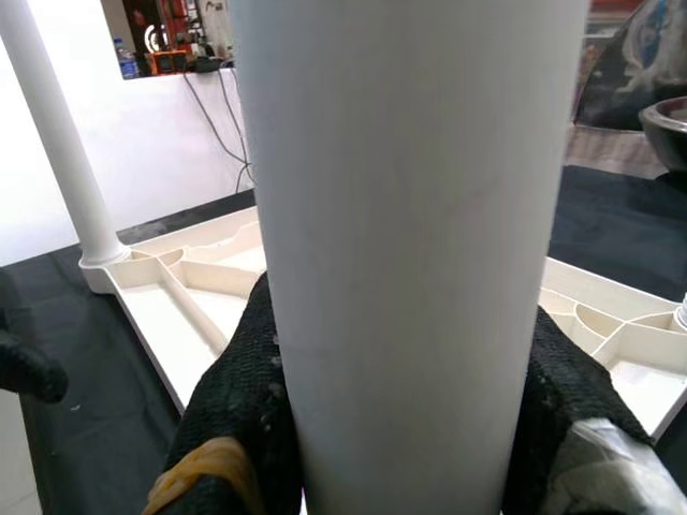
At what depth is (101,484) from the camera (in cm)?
25.2

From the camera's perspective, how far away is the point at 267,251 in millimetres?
57

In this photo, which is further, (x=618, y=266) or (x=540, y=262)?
(x=618, y=266)

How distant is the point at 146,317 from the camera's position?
0.397m

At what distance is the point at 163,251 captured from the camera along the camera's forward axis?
0.490m

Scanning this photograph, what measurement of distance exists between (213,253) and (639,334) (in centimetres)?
39.9

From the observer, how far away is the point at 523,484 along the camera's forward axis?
0.199 ft

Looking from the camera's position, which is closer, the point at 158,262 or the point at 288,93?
the point at 288,93

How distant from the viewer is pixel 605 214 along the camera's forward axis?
0.546 m

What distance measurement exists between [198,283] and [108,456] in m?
0.195

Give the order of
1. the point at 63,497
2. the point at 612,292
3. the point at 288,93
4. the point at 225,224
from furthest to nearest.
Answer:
the point at 225,224 → the point at 612,292 → the point at 63,497 → the point at 288,93

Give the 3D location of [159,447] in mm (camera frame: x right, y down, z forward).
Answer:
(-114, 121, 270)

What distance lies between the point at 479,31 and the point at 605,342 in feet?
1.053

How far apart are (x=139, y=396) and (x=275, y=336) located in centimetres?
29.5

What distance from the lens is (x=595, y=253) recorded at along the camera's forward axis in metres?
0.453

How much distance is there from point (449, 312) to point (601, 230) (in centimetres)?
53.5

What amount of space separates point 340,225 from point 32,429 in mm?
337

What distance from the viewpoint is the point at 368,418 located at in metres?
0.054

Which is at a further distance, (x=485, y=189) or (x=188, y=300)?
(x=188, y=300)

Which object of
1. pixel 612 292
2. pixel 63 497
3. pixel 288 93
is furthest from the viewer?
pixel 612 292

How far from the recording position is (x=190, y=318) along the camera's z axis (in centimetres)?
39.2

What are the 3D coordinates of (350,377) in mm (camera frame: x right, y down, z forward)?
(1, 15, 53)

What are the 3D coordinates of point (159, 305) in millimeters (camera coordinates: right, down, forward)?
(-175, 49, 413)
